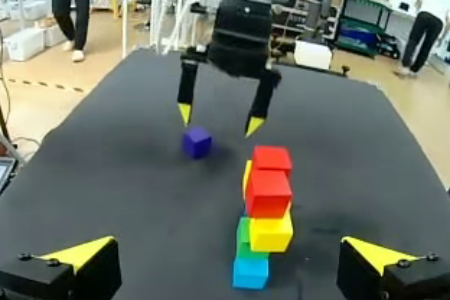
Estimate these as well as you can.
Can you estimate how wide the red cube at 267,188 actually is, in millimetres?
~35 millimetres.
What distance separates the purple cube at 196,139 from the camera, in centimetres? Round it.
~43 centimetres.
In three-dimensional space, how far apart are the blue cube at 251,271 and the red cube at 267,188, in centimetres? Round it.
~9 centimetres.
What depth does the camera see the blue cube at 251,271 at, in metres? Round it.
~0.27 metres.
